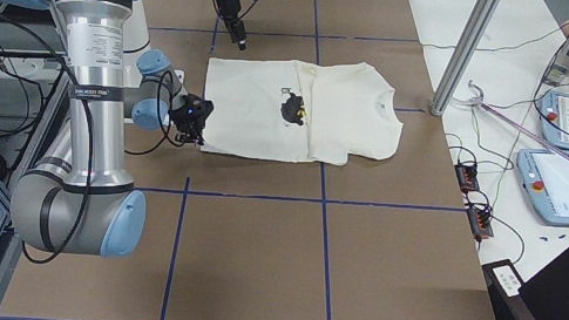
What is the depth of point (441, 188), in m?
1.27
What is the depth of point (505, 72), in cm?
175.6
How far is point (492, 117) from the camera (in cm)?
158.0
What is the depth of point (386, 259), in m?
1.14
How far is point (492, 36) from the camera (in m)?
1.90
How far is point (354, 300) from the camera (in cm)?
106.7
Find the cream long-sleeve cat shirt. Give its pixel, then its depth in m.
(271, 110), 1.450 m
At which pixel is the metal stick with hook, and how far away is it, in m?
(480, 100), 1.635 m
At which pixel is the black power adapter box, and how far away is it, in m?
(505, 285), 1.129 m
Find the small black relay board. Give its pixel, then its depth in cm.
(467, 175), 138.1 cm
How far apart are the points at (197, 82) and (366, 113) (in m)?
0.60
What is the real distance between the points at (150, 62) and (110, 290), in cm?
56.5
